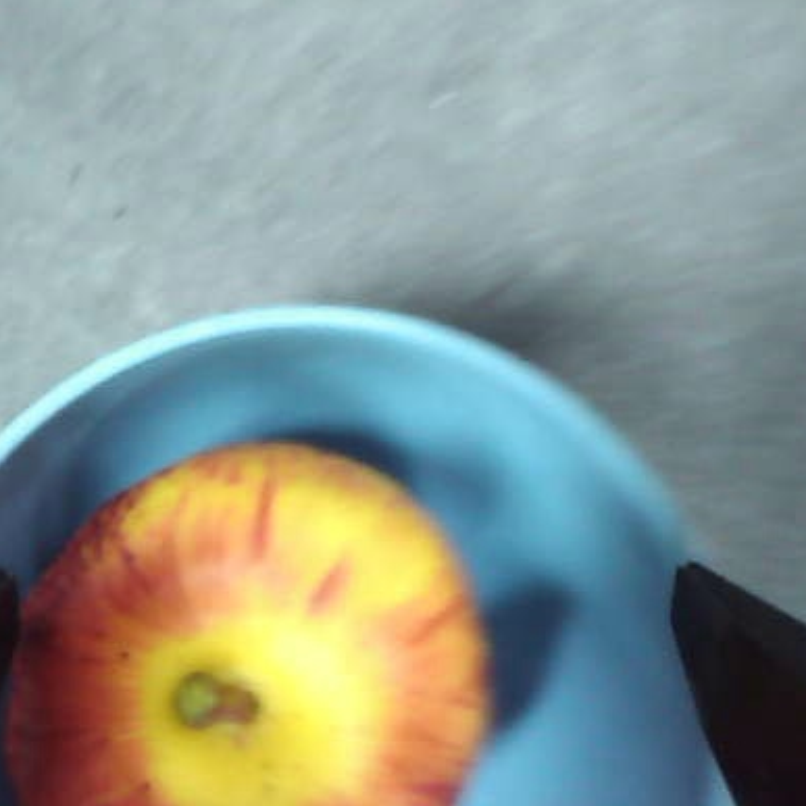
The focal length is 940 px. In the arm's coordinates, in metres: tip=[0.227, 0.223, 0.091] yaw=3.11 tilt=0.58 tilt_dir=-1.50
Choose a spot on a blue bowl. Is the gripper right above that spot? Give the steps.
Blue bowl: at (594, 779)
Spot straight below the gripper: (353, 597)
Gap right in the image ~ 0.038 m
Gap up in the image ~ -0.030 m
Image right, in the arm's axes = (cos(yaw), sin(yaw)) = (cos(3.11), sin(3.11)) = (-1.000, 0.032)
Image up, in the arm's axes = (-sin(yaw), cos(yaw)) = (-0.032, -1.000)
Move = gap right * image right + gap up * image up = 0.038 * (-1.000, 0.032) + (-0.030) * (-0.032, -1.000) = (-0.037, 0.031) m
New position = tip + move = (0.227, 0.223) + (-0.037, 0.031) = (0.190, 0.254) m
Length of the move = sqrt((-0.037)**2 + 0.031**2) = 0.048 m
Lined up (within 0.02 m)? 0.048 >= 0.02, so no
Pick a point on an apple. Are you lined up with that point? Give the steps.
Apple: at (248, 696)
Spot straight below the gripper: (353, 597)
Gap right in the image ~ -0.014 m
Gap up in the image ~ -0.012 m
Image right, in the arm's axes = (cos(yaw), sin(yaw)) = (cos(3.11), sin(3.11)) = (-1.000, 0.032)
Image up, in the arm's axes = (-sin(yaw), cos(yaw)) = (-0.032, -1.000)
Move = gap right * image right + gap up * image up = -0.014 * (-1.000, 0.032) + (-0.012) * (-0.032, -1.000) = (0.014, 0.012) m
New position = tip + move = (0.227, 0.223) + (0.014, 0.012) = (0.241, 0.235) m
Length of the move = sqrt(0.014**2 + 0.012**2) = 0.018 m
Lined up (within 0.02 m)? 0.018 < 0.02, so yes
